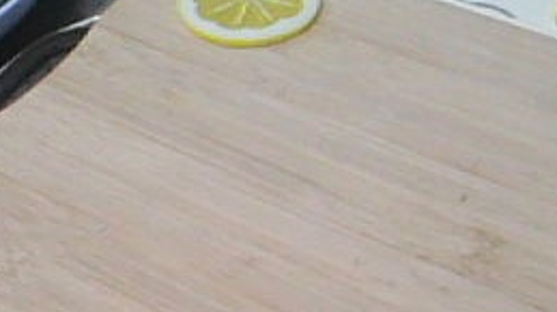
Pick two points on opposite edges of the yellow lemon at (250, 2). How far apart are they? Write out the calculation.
True size: about 5.7 cm
Endpoints: (179, 2), (319, 2)
Apparent size = 319 - 179 = 140 px
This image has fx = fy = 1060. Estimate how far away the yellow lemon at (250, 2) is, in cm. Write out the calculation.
Distance = focal length * true size / apparent size = 1060 * 5.7 / 140 = 43.2 cm
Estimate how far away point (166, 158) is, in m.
0.385
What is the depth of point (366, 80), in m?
0.405
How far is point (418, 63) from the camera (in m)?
0.409
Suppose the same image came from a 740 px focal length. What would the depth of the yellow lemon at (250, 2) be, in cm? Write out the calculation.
Distance = focal length * true size / apparent size = 740 * 5.7 / 140 = 30.1 cm
